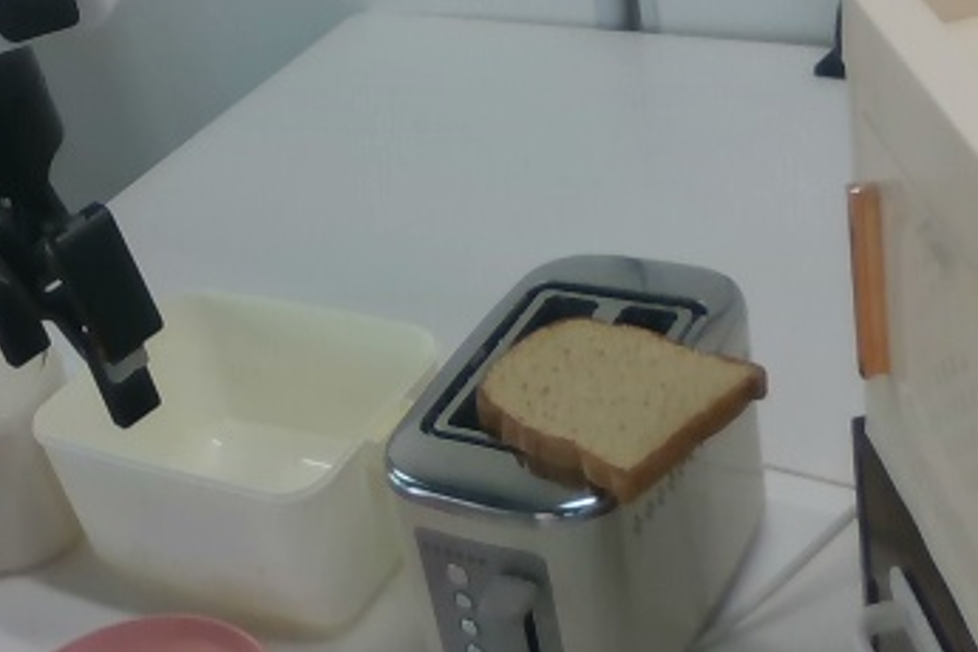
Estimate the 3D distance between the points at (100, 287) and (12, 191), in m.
0.051
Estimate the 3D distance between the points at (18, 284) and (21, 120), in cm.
6.9
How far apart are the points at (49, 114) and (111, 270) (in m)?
0.068
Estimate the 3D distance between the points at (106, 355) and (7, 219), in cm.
6.6
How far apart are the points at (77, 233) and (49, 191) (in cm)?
3.2
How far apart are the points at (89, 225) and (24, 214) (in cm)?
3.1
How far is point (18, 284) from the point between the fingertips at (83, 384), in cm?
8.0
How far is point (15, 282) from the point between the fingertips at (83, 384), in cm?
8.0
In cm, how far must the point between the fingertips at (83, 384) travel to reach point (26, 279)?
8.3
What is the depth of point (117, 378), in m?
0.697
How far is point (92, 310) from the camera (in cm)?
66.1
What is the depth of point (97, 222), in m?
0.657
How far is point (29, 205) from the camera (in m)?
0.671
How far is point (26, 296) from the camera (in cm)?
69.1
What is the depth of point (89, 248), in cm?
65.6
